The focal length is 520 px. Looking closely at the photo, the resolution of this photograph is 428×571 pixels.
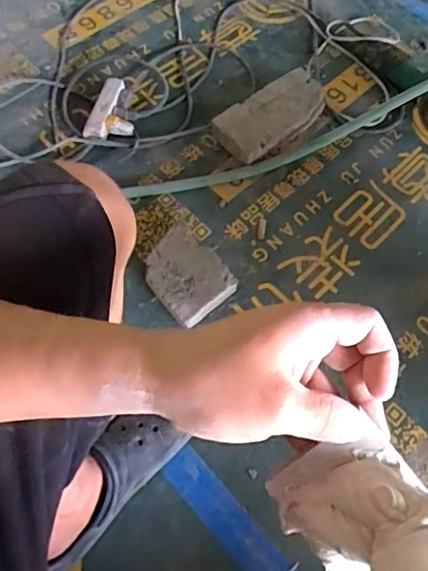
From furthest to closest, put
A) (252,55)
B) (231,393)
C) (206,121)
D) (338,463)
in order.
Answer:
(252,55) > (206,121) > (338,463) > (231,393)

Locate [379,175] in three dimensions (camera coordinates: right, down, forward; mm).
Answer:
(300, -200, 896)

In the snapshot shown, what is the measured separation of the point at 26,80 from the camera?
940mm

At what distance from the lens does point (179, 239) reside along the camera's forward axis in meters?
0.801

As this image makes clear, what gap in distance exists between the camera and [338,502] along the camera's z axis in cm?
29.2

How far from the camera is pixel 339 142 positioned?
910 millimetres

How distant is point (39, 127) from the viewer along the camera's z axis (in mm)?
927

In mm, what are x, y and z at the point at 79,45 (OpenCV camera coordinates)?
(-270, -482, 1006)

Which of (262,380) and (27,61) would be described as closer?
(262,380)

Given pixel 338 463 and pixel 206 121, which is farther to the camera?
pixel 206 121

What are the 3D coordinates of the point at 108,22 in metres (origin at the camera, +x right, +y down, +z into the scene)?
(-0.218, -0.539, 1.016)

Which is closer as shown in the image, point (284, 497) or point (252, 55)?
point (284, 497)

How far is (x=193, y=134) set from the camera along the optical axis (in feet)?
3.008

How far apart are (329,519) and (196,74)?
885mm

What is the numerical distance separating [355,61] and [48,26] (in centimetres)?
62.8

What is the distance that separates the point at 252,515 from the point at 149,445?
16.4cm

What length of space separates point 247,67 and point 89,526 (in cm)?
81.9

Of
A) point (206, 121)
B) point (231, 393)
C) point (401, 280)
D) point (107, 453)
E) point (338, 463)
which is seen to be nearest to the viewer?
point (231, 393)

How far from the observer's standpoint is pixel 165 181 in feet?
2.928

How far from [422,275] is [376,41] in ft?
1.582

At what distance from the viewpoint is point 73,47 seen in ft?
3.303

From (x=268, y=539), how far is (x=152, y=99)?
73.9 cm

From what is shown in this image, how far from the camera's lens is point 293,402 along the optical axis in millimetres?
260
